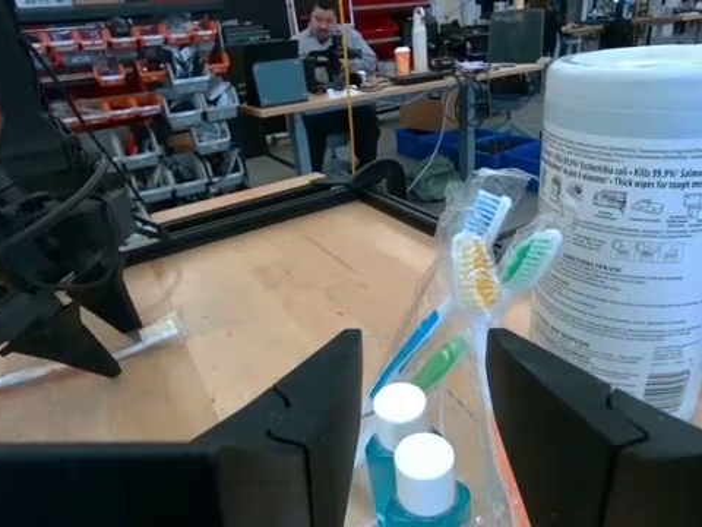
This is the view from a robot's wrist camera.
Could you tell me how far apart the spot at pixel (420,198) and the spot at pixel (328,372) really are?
About 3.03 metres apart.
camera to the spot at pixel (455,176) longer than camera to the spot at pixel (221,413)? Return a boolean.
True
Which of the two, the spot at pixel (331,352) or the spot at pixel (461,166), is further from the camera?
The spot at pixel (461,166) is the more distant one.
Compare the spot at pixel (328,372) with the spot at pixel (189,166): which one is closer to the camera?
The closer one is the spot at pixel (328,372).
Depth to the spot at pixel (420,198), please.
About 3.04 metres from the camera.
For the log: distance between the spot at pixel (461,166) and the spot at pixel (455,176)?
I get 0.09 metres.
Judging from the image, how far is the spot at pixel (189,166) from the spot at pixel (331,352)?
Approximately 2.23 metres.
